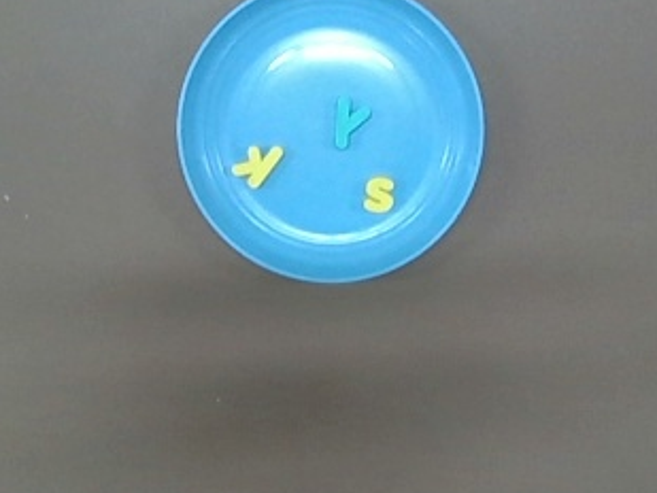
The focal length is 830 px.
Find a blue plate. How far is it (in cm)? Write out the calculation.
Location: (330, 113)
Edges: (179, 129), (483, 129)
Size in the image = 483 - 179 = 304 px
Actual size ≈ 19.7 cm
Distance = focal length × actual size / size in the image = 830 × 19.7 / 304 = 53.8 cm
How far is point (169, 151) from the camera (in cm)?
55.9
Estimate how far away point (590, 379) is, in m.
0.590
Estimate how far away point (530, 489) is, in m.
0.603
